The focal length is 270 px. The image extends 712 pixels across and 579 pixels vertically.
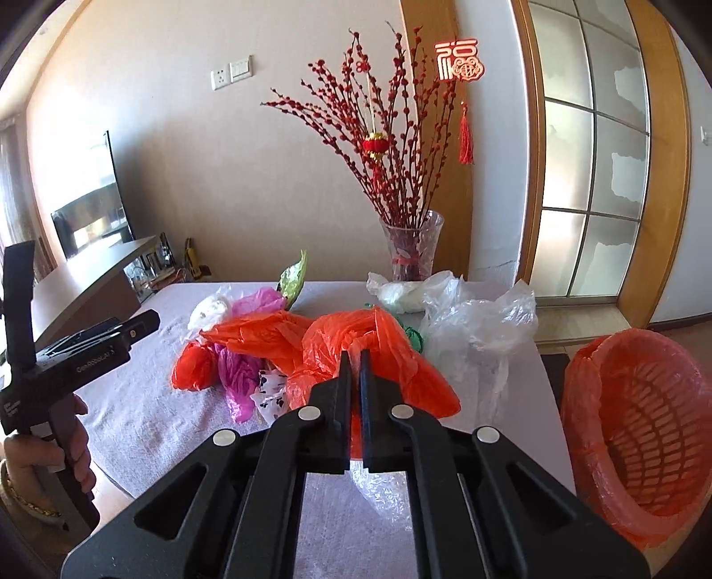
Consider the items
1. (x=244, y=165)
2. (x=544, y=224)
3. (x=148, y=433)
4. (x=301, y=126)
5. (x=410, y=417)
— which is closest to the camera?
(x=410, y=417)

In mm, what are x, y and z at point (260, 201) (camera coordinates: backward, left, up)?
(-939, 353, 324)

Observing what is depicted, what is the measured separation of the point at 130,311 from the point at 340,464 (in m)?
0.854

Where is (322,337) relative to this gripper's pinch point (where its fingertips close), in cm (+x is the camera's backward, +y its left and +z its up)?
(-2.3, 2.0, 1.0)

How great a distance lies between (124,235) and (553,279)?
7.224 feet

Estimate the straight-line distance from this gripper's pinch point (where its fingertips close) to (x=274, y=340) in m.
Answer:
0.116

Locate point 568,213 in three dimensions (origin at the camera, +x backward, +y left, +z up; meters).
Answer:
(-0.985, -1.017, 0.366)

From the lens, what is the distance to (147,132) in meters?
0.803

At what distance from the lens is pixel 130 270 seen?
3.062 feet

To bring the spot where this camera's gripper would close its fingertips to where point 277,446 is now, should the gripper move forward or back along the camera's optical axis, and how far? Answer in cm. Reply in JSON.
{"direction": "back", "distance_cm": 6.7}

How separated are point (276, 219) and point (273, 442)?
0.995 meters

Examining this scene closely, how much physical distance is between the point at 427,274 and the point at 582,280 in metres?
1.242

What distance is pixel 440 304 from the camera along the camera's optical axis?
314 mm

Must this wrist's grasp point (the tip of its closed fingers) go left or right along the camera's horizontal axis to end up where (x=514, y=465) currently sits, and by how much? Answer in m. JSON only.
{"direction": "right", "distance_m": 0.041}

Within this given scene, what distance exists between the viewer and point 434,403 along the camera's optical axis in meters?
0.125

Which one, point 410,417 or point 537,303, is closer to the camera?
point 410,417

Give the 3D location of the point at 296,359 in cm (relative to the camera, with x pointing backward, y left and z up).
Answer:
(-21.5, 4.8, -5.6)

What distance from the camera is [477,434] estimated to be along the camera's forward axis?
0.216 feet

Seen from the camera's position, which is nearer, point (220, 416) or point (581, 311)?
point (220, 416)

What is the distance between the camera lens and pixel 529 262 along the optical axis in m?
0.855

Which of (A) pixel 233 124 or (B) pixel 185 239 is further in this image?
(B) pixel 185 239

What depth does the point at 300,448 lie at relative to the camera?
0.065m

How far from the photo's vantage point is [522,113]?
0.600 meters

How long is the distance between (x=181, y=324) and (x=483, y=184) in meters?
0.884

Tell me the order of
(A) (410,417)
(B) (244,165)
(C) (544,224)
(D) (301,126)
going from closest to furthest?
(A) (410,417)
(D) (301,126)
(B) (244,165)
(C) (544,224)

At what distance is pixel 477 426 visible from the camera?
0.206 metres

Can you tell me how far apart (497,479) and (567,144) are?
53.74 inches
